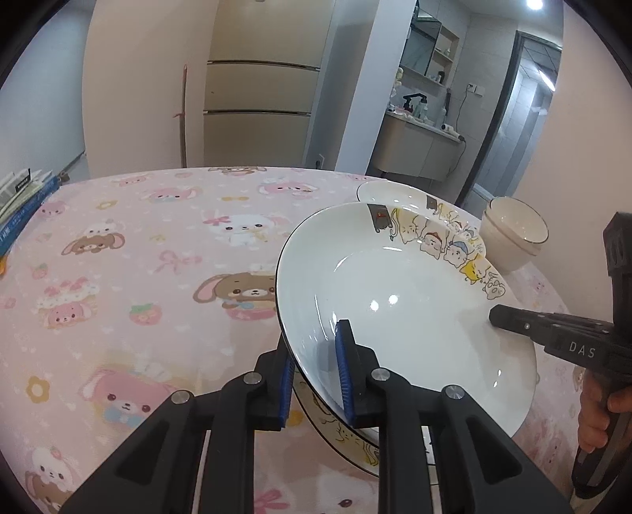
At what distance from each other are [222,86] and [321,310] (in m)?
1.112

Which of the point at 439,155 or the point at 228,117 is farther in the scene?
the point at 439,155

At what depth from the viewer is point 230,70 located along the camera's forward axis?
0.737 m

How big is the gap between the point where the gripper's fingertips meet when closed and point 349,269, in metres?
0.062

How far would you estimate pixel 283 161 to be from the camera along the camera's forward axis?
117.0 cm

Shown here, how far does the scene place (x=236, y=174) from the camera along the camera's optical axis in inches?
13.93

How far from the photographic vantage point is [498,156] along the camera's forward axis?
229.3 cm

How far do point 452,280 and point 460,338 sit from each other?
5.7 centimetres

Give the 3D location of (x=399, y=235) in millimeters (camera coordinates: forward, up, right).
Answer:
(208, 28, 75)

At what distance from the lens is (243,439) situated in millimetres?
50

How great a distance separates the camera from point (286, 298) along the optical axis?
0.390ft

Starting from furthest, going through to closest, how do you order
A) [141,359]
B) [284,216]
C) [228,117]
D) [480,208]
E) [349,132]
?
[480,208] > [349,132] > [228,117] > [284,216] > [141,359]

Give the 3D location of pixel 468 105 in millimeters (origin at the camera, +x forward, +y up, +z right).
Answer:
(1437, 1396, 1319)

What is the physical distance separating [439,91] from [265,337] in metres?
2.406

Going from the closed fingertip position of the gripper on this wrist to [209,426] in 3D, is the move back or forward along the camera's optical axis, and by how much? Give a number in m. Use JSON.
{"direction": "back", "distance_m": 0.069}

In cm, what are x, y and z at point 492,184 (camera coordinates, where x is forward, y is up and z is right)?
(258.0, 114.8, 246.0)

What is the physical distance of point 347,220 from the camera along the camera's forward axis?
0.609 feet

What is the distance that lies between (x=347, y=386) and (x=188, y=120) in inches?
56.19

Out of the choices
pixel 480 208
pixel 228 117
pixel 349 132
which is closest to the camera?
pixel 228 117

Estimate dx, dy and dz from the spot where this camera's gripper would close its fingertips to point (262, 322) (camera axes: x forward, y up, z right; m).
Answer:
(0.045, -0.007, -0.040)

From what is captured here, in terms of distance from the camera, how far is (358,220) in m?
0.191

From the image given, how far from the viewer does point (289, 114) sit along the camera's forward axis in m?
0.994

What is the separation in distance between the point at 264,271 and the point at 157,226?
14.2 centimetres

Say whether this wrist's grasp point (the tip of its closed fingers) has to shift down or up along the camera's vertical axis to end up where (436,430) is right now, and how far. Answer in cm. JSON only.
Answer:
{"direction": "down", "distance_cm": 1.8}

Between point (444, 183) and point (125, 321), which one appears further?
point (444, 183)

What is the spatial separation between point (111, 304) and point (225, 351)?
113 millimetres

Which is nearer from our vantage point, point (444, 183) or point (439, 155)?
point (439, 155)
